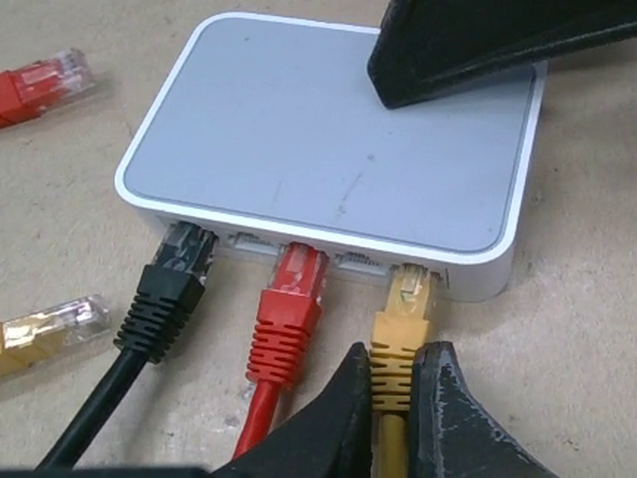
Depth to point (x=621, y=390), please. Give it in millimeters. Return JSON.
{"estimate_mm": 138}
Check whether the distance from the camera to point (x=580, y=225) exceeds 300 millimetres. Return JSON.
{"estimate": false}
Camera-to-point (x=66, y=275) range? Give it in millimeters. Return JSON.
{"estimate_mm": 189}
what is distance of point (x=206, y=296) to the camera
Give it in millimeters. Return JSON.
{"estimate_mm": 176}
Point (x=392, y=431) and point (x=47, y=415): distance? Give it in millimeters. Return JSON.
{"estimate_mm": 91}
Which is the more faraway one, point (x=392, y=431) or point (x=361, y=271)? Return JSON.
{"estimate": "point (x=361, y=271)"}
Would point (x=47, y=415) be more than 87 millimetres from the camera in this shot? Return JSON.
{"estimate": true}
